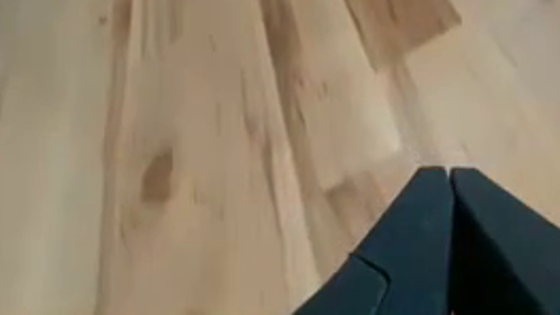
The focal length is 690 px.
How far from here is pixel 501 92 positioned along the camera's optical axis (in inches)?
9.92

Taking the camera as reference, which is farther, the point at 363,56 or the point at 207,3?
the point at 207,3

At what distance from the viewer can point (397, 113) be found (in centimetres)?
27.6

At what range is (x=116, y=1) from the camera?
49.6 centimetres

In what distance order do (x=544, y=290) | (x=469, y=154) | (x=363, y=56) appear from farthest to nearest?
(x=363, y=56) > (x=469, y=154) > (x=544, y=290)

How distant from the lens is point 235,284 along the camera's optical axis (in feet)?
0.88

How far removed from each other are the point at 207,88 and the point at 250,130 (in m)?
0.05

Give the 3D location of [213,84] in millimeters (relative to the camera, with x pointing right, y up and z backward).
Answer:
(-32, 38, -361)

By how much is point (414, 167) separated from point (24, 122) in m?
0.28

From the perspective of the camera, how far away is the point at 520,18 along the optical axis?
0.888 feet

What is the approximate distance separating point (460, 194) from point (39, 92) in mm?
412

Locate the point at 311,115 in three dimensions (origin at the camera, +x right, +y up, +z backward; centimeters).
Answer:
(1.5, 1.9, -30.4)

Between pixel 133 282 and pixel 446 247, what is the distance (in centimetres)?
24.1

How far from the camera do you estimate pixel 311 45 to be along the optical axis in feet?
1.11

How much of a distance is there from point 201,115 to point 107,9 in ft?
0.60

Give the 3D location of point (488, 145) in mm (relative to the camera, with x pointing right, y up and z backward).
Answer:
(75, 4, -241)

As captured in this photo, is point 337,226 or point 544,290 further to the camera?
point 337,226

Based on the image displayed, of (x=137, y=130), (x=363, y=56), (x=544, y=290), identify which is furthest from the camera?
(x=137, y=130)

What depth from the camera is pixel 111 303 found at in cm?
29.9

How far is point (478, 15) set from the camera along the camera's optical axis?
0.937 ft

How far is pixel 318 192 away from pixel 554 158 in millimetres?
93

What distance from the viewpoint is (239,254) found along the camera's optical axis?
10.91 inches

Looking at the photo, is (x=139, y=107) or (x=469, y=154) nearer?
(x=469, y=154)
